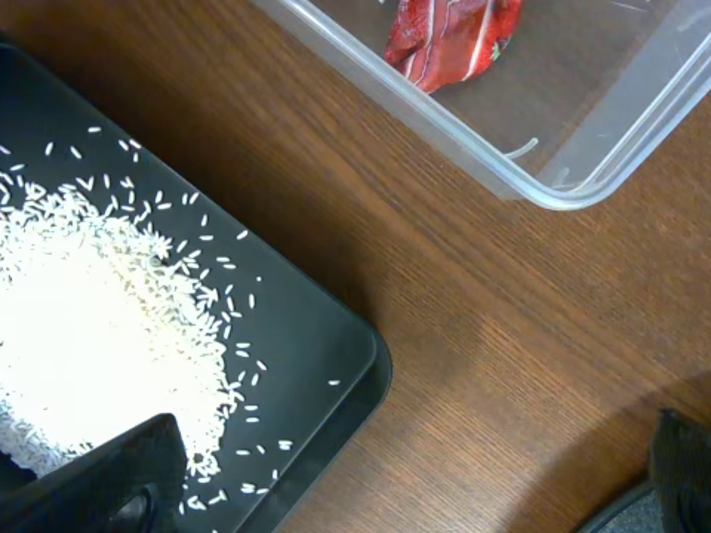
### Wrist camera view: which way, up or down, to aim the gripper at the black tray at pixel (12,108)?
up

### The black tray at pixel (12,108) is how far from the camera (inches)? Round it.
approximately 9 inches

### Which way is the black tray at pixel (12,108) from the gripper, left or right?
left

